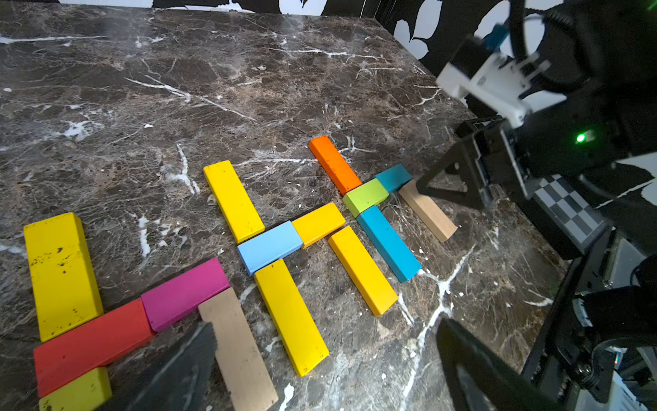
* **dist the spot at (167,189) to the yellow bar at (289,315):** 177 millimetres
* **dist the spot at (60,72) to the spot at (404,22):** 791 millimetres
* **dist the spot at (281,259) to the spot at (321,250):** 53 millimetres
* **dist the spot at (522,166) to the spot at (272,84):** 352 millimetres
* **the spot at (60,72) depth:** 276 millimetres
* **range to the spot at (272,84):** 386 millimetres
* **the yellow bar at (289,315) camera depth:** 207 millimetres
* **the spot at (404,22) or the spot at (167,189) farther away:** the spot at (404,22)
